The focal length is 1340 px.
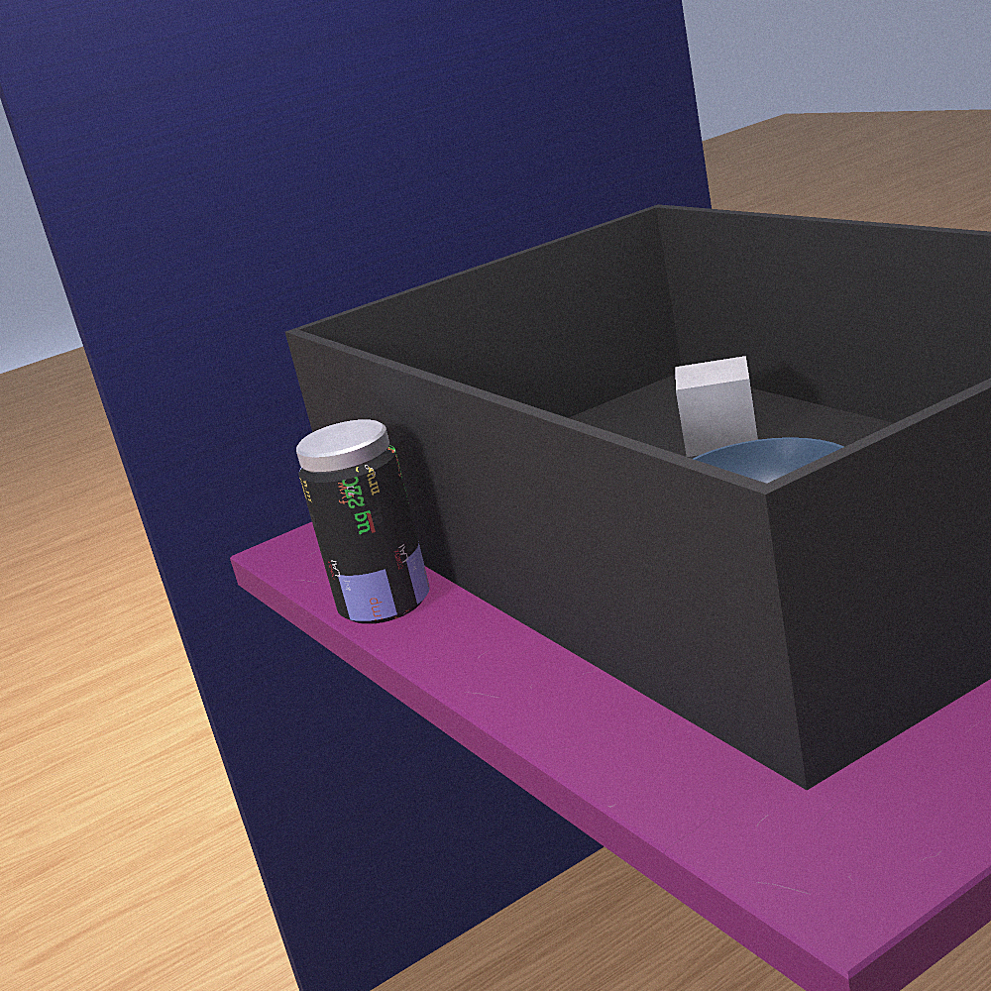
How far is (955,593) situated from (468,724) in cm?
30.2

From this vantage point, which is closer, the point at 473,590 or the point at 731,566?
the point at 731,566

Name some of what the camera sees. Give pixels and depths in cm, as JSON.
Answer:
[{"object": "jar", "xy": [363, 521], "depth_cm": 93.9}]

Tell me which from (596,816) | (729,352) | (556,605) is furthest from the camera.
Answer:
(729,352)

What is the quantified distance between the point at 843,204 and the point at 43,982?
154.65 inches

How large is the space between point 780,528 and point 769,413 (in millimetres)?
565

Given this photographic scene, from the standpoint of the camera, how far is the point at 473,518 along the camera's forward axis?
36.89 inches

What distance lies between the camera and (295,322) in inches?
53.54

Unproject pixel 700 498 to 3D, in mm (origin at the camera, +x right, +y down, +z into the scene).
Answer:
(104, 2, 682)

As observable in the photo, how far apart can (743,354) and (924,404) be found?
8.54 inches

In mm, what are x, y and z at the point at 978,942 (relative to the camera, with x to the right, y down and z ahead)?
(531, 491, 1472)

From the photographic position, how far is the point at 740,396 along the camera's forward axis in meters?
1.111

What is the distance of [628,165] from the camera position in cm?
153.9

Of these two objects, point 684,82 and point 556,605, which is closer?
point 556,605

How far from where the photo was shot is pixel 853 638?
688mm

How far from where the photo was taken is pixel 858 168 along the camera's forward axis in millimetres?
5287

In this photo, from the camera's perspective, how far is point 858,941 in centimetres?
59.2

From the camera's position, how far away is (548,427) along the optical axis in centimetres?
79.3
